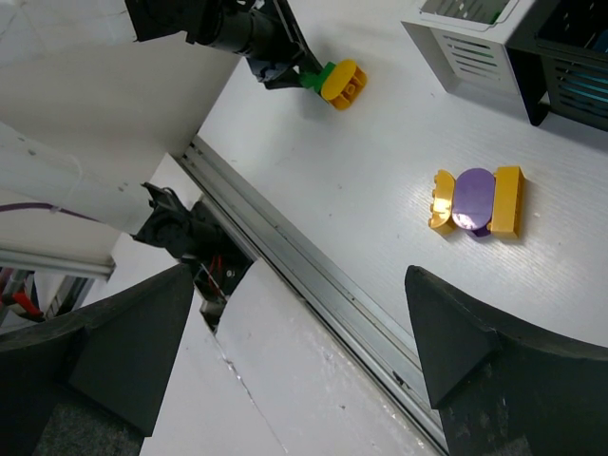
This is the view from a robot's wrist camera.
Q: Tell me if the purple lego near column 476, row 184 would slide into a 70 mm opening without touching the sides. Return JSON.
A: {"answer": true}
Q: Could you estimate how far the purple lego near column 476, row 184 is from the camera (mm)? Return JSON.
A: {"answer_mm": 360}
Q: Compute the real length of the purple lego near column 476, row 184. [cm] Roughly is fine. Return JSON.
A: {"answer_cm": 7}
